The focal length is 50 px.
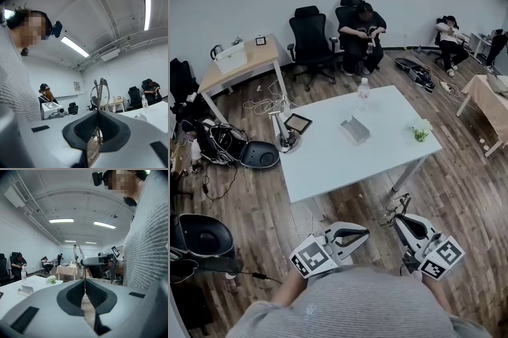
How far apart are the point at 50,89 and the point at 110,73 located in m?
2.850

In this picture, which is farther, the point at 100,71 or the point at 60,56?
the point at 100,71

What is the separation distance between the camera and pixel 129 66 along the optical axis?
1.926 meters

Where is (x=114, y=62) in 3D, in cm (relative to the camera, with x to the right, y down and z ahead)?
(155.6, -121.1, 248.1)

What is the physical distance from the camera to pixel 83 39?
1878mm

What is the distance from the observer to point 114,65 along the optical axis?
8.128 ft

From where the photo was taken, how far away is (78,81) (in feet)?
11.092

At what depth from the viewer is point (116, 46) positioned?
1.896 metres

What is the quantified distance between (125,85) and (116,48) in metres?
1.808

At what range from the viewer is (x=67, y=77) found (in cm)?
288.1

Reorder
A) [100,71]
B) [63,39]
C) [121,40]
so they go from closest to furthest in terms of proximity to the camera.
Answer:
[63,39] → [121,40] → [100,71]

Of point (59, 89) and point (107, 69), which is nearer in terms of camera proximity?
point (59, 89)

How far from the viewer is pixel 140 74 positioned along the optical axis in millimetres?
1568

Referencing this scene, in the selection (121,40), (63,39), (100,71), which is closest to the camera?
(63,39)

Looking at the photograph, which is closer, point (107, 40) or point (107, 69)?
point (107, 40)

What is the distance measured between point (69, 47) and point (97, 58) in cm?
179.2

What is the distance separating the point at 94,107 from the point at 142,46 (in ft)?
14.080

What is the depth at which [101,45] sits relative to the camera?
87.57 inches

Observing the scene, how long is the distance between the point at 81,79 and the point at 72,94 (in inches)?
48.18

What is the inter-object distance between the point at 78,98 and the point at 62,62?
2.054m

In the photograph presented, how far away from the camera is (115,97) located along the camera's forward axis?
2355mm

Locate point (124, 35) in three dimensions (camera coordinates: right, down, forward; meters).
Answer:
(1.666, -2.300, 1.513)

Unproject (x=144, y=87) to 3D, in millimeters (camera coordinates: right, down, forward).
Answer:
(2273, 163, 1271)
